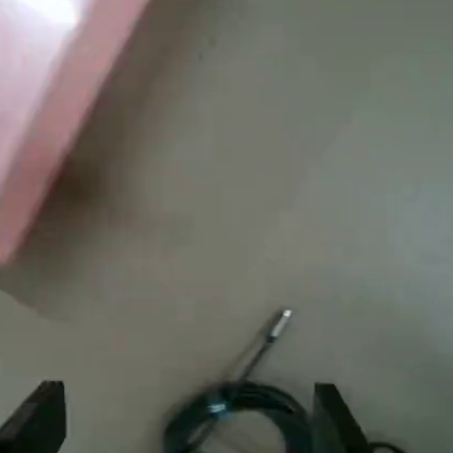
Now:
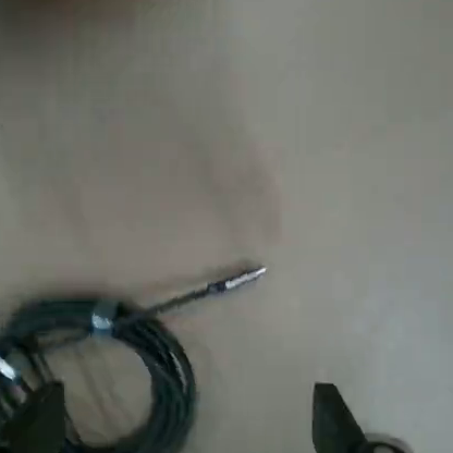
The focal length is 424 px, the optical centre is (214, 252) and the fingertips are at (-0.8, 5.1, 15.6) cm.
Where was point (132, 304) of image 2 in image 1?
[228, 383]
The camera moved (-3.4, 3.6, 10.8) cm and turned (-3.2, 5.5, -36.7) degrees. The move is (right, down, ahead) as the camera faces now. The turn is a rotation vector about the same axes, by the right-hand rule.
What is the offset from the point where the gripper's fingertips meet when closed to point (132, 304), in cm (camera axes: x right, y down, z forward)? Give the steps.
Same point in image 1: (228, 383)
Lens distortion: small
Without the rotation = (228, 383) rotated by (3.2, -5.5, 36.7) degrees = (117, 330)
Disparity in y = 330 - 304 = 26 px
Pixels from centre = 330 - 252 = 78 px
Depth = (focal length * move down - pixels from centre * move ahead) / disparity = (424 * 3.6 - 78 * 10.8) / 26 = (1526.4 - 842.4) / 26 = 684 / 26 = 26.3 cm
Right of the camera = (x - centre x) * depth / focal length = (132 - 214) * 26.3 / 424 = -5.1 cm
Down from the camera = (y - centre y) * depth / focal length = (304 - 252) * 26.3 / 424 = 3.2 cm
From the fingertips = (right, down, depth) - fingertips = (-5.1, 3.2, 26.3) - (-0.8, 5.1, 15.6) = (-4.3, -1.9, 10.7) cm
If I closed now, would that point be between the fingertips? no
